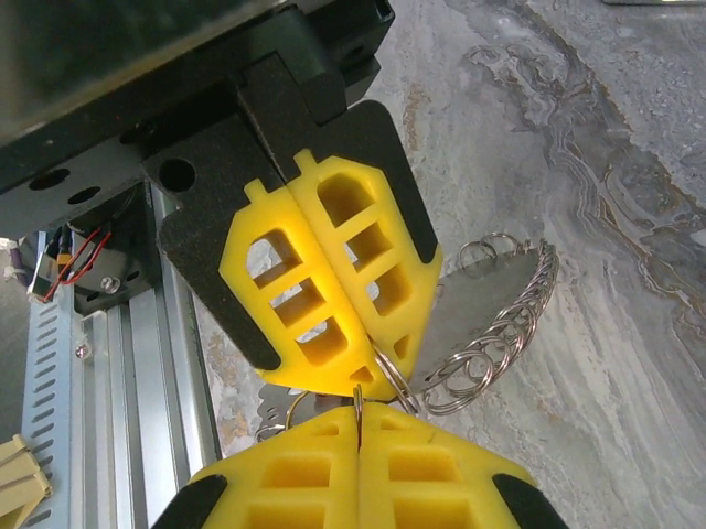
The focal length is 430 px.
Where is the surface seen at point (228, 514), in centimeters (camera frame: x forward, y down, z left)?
(5.6, 3.3, 1.6)

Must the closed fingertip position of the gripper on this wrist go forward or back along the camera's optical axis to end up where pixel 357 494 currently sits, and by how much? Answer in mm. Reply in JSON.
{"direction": "back", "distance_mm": 34}

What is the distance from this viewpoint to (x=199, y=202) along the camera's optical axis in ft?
0.256

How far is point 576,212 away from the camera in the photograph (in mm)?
253

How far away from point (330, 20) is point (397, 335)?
0.076 meters

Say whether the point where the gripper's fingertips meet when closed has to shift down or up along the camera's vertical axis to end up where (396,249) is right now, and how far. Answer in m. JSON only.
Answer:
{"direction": "up", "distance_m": 0.039}

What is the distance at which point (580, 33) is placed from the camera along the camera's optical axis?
32.0 cm

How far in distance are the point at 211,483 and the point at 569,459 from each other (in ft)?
0.618

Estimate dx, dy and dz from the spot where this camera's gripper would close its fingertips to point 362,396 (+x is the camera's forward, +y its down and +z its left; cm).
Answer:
(1.1, -0.4, -0.1)

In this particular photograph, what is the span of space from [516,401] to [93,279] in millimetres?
310

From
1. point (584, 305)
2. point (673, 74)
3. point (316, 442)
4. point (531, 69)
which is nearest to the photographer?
point (316, 442)

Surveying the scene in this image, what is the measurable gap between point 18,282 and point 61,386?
0.424 feet

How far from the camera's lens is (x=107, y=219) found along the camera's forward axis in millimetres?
350

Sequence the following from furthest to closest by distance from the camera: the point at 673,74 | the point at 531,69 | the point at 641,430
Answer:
the point at 531,69 > the point at 673,74 > the point at 641,430

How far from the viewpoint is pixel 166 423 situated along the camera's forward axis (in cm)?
26.5

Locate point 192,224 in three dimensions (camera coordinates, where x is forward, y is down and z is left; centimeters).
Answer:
(7.8, -0.7, 2.9)

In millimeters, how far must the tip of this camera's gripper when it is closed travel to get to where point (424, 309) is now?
31

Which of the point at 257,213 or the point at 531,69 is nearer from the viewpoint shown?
the point at 257,213

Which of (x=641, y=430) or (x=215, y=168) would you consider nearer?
(x=215, y=168)

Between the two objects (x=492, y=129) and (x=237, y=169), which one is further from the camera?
(x=492, y=129)

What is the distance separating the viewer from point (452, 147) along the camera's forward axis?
303mm

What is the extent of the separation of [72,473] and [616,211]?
36.4 centimetres

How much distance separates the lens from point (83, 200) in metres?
0.086

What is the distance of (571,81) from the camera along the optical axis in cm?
30.1

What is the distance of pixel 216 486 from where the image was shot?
61 mm

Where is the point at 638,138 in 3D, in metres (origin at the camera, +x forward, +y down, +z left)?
(0.264, -0.079, -0.176)

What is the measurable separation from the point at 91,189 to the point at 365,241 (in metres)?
0.057
